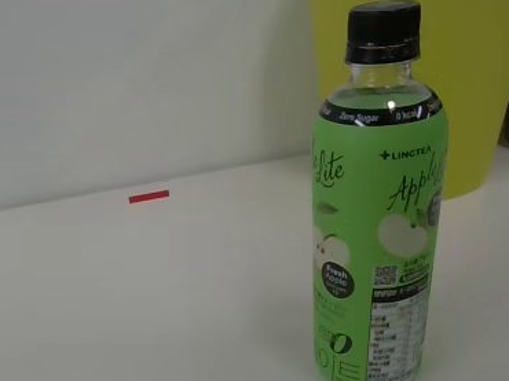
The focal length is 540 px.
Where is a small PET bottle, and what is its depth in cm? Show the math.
Position in the image: (380, 212)
Endpoints: (312, 197), (442, 197)
Apparent span = 442 - 312 = 130 px
Physical span: about 6.1 cm
Depth = focal length * physical span / apparent span = 540 * 6.1 / 130 = 25.3 cm
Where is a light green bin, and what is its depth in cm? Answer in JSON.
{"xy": [439, 22], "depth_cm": 41.3}
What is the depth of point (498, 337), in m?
0.344
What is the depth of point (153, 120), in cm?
60.9
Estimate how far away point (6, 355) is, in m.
0.404
